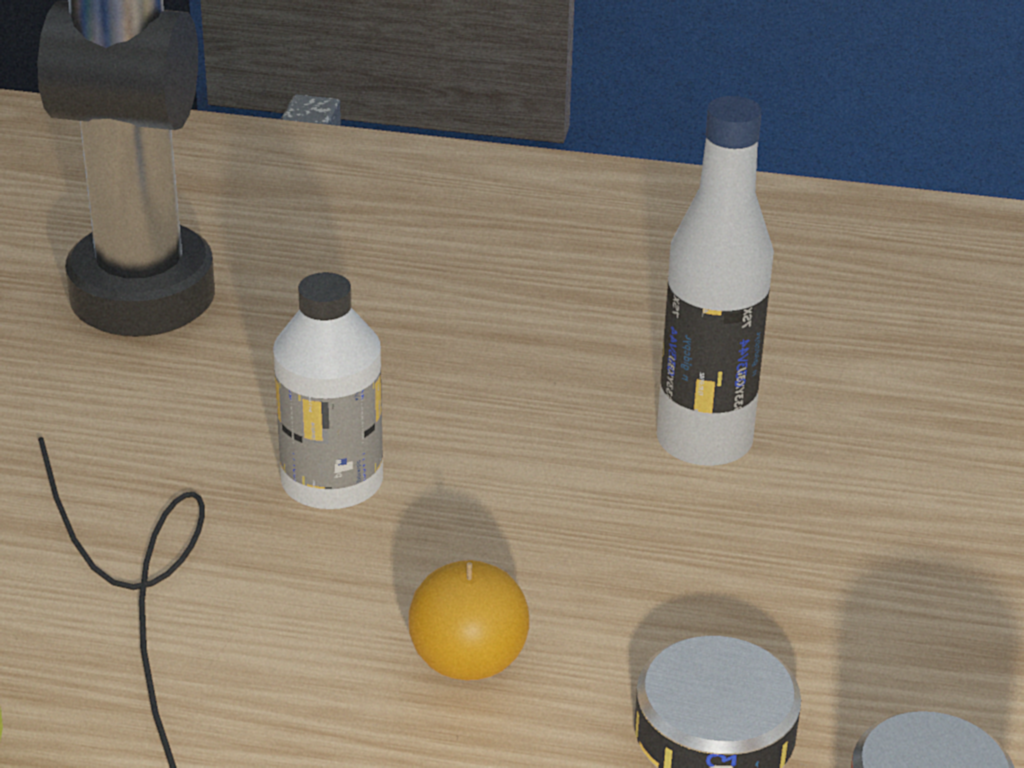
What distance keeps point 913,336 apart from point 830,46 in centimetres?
203.3

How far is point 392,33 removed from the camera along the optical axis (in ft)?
10.110

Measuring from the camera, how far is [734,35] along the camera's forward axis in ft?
11.224

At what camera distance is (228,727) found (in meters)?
1.143

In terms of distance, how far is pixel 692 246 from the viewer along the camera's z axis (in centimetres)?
124.7

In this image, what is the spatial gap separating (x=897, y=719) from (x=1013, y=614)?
0.806 feet

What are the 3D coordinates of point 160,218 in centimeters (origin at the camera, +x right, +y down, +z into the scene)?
(-22.6, -10.6, 139.7)

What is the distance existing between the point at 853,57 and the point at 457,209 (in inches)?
76.37

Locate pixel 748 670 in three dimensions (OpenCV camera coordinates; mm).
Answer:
(123, 150, 1135)

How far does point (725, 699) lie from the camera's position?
3.666 ft

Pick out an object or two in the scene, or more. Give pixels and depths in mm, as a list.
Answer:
- bottle (717, 299): 1254 mm

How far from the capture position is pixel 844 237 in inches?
60.45

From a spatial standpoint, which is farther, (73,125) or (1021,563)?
(73,125)

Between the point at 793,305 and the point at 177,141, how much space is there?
48.4 cm

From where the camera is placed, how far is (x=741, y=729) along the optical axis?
1.100 metres

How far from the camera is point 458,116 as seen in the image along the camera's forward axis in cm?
314.2

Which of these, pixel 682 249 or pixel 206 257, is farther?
pixel 206 257

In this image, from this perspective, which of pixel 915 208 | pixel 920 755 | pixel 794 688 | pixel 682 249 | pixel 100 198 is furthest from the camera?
pixel 915 208
